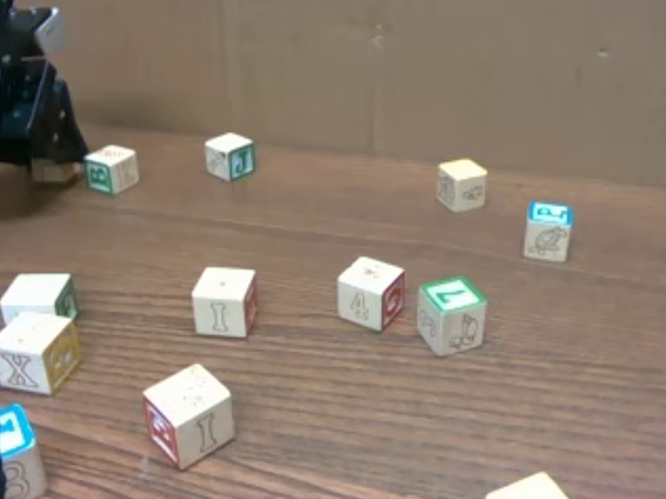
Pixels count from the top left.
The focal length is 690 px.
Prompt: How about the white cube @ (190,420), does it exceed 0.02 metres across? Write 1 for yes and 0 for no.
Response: 1

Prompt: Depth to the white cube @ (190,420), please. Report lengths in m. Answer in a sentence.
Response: The camera is 0.307 metres from the white cube @ (190,420).

